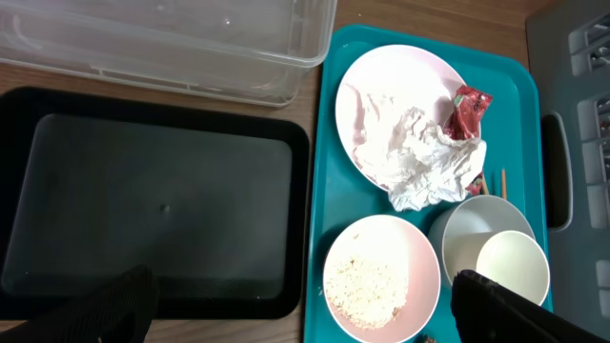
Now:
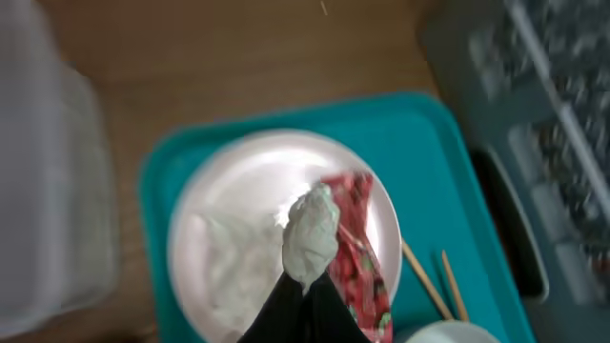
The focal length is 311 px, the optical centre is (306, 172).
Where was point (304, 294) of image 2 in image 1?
on the gripper
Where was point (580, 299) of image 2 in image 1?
[594, 224]
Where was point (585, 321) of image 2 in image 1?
[592, 239]
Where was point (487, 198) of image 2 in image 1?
[542, 153]
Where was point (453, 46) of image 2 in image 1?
[555, 36]
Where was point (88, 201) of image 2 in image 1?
[294, 47]
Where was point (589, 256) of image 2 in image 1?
out of view
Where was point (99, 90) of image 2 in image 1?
out of view
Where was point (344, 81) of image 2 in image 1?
[466, 37]
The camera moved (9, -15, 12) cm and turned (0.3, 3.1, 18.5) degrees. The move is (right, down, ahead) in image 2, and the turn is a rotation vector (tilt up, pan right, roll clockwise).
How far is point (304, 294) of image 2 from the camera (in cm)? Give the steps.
Same point in image 1: it moves with the camera, so can't triangulate
Depth: about 8.0 cm
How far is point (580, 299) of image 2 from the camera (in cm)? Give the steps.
Same point in image 1: (594, 224)
Lens distortion: small
With the camera's turn undone = (594, 224) rotated by (-0.3, -3.1, -18.5) degrees = (566, 136)
Shift in y = 136 - 299 = -163 px
Pixels from centre = 136 - 172 = -36 px
Depth = (focal length * move down - pixels from centre * move ahead) / shift = (311 * (-15) - (-36) * 12) / (-163) = (-4665 - (-432)) / (-163) = -4233 / (-163) = 26.0 cm
